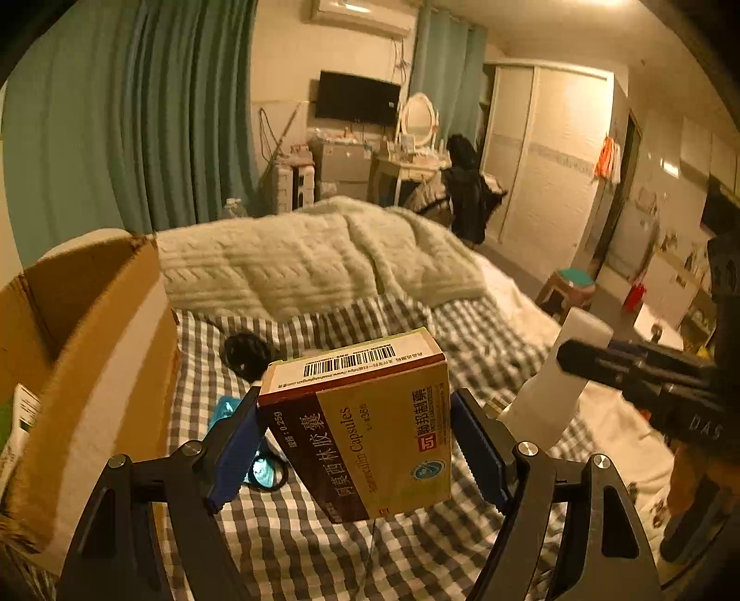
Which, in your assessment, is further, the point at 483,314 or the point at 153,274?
the point at 483,314

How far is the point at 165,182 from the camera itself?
1.650m

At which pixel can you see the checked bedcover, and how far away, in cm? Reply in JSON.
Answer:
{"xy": [370, 555], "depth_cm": 15.7}

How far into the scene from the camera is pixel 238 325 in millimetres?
371

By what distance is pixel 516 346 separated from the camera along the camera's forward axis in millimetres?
358

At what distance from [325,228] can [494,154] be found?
2.658 metres

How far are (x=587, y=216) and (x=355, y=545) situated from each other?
2412mm

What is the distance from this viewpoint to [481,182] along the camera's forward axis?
1605mm

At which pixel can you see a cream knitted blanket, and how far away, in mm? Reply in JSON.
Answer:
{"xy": [300, 259], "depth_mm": 414}

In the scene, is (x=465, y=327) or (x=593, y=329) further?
(x=465, y=327)

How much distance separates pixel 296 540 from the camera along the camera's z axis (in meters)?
0.163

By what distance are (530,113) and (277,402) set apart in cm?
284.1

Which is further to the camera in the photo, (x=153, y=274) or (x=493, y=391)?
(x=493, y=391)

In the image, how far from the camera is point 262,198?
79.05 inches

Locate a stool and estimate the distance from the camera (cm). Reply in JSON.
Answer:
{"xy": [571, 287], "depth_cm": 114.7}

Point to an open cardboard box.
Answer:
(92, 324)

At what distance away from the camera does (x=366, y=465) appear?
110mm

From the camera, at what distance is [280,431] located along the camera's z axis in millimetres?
103

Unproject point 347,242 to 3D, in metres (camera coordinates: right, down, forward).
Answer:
(-0.019, -0.119, 0.453)

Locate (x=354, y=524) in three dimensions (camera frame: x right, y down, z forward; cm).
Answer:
(-0.3, 17.0, 18.8)

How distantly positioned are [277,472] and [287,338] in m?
0.200
